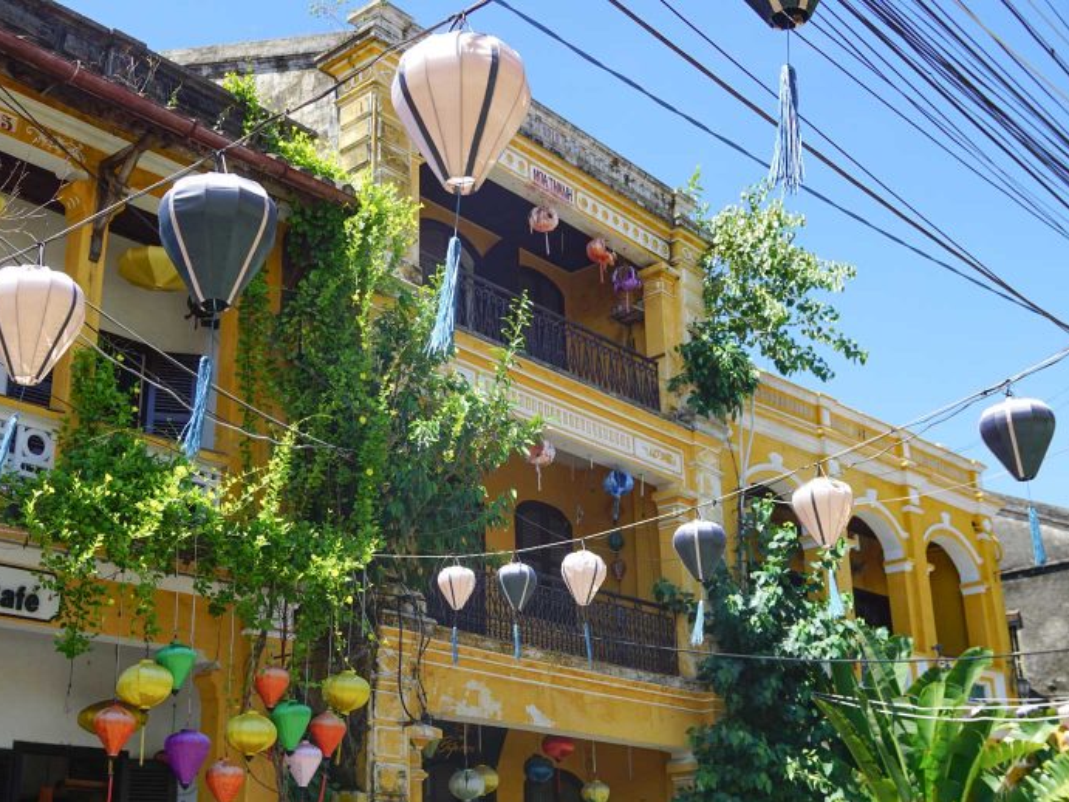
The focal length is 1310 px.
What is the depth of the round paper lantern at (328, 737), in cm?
935.2
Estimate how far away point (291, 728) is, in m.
8.977
